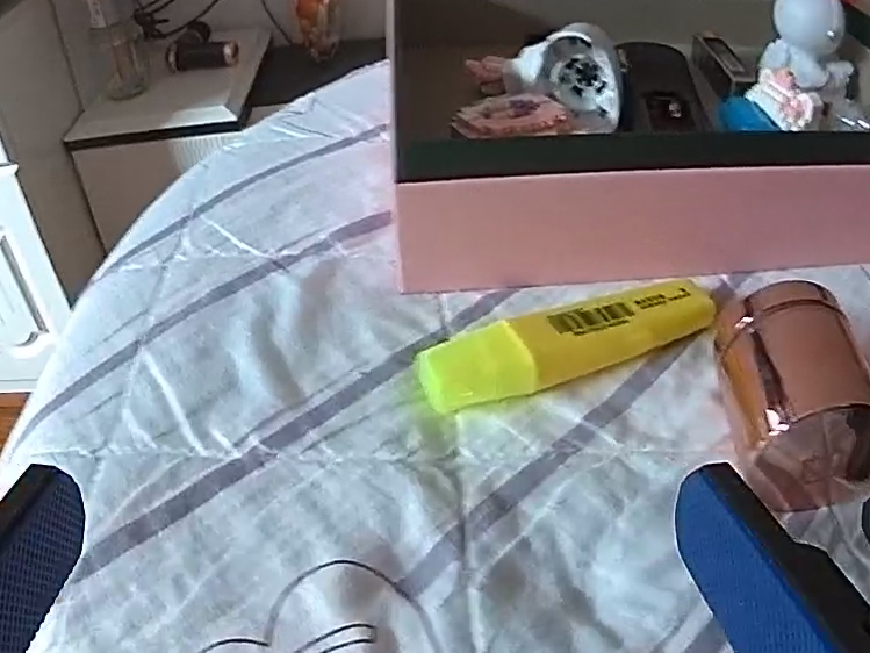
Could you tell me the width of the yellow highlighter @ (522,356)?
about 23mm
